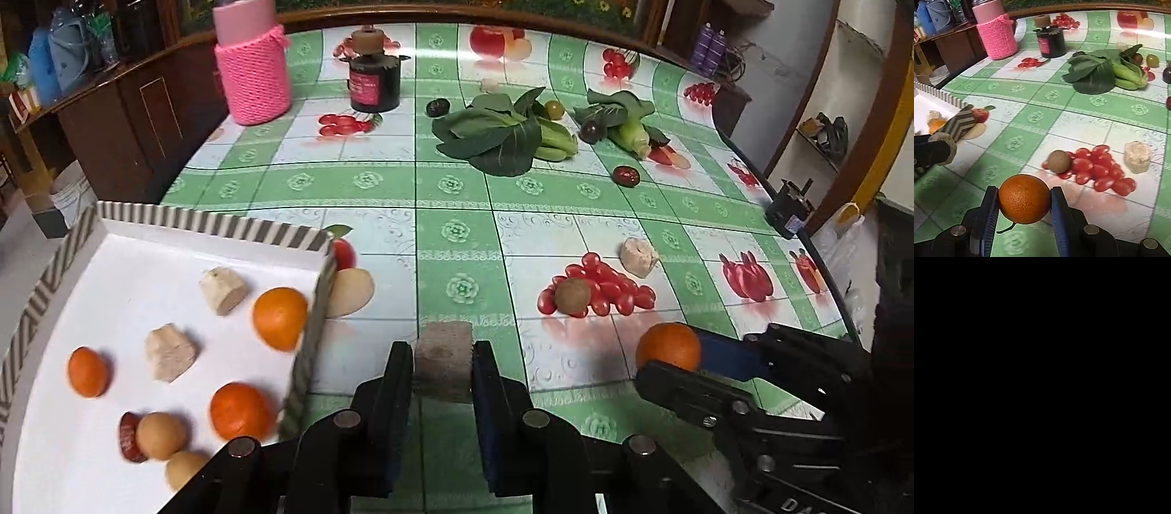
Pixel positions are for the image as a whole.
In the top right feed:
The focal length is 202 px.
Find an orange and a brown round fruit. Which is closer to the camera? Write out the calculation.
Orange: pixel (1024, 199), depth ≈ 10.1 cm
Brown round fruit: pixel (1059, 161), depth ≈ 18.0 cm
Depths: 10.1 < 18.0
Closer to the camera: orange
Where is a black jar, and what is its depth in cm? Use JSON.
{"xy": [1051, 43], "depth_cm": 36.7}
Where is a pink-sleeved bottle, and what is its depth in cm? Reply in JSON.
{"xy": [996, 27], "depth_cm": 39.5}
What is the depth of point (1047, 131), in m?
0.24
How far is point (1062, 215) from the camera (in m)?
0.09
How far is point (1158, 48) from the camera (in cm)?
32.4
